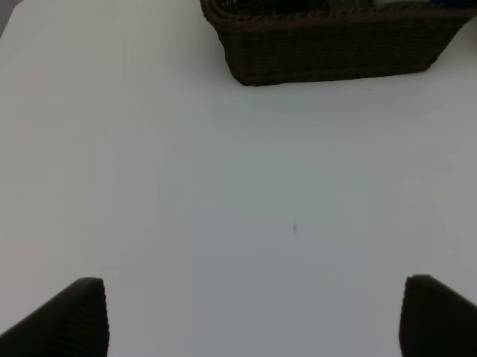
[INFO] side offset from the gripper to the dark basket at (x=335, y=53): right: 9.8 cm
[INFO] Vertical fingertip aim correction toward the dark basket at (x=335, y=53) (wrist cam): up
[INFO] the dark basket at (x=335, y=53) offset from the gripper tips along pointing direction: 39.5 cm
